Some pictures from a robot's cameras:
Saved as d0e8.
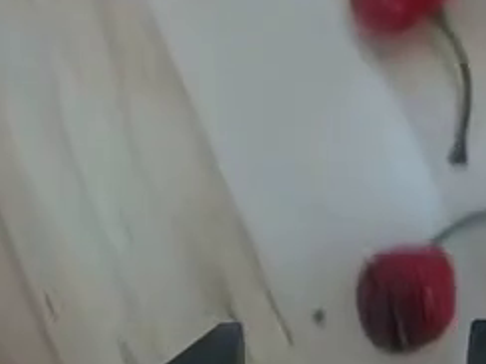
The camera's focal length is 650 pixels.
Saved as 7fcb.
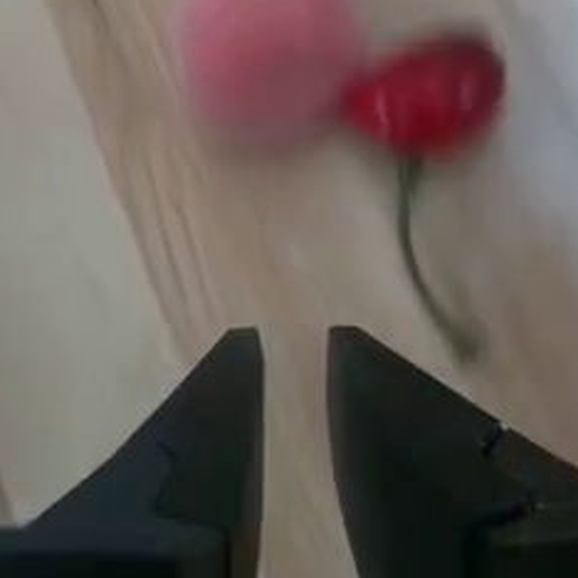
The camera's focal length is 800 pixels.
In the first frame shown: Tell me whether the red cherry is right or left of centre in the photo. right
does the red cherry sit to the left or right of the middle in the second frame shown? right
